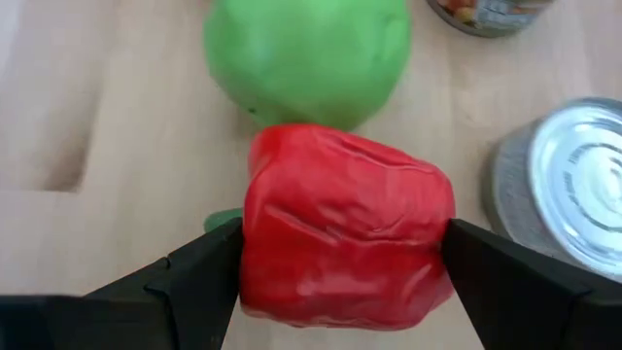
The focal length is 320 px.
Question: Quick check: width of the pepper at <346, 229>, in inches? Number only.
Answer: 2.4

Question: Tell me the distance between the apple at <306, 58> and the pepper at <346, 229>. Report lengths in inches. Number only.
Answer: 2.3

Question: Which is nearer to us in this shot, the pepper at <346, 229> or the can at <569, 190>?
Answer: pepper

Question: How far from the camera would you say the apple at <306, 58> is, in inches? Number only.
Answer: 4.3

